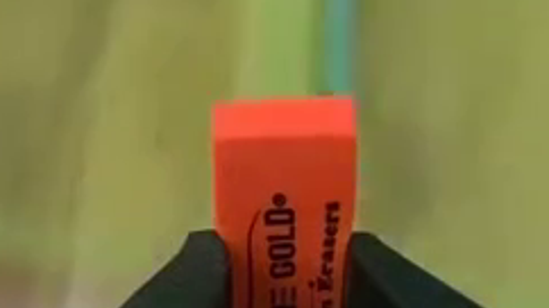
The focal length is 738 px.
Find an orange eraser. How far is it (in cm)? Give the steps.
Position in the image: (284, 254)
Opposite edges: (230, 255), (346, 255)
Span in the image = 346 - 230 = 116 px
True span ≈ 1.6 cm
Depth = focal length × true span / span in the image = 738 × 1.6 / 116 = 10.2 cm
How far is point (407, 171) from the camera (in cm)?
25.0
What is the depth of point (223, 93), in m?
0.249
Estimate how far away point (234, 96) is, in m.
0.249
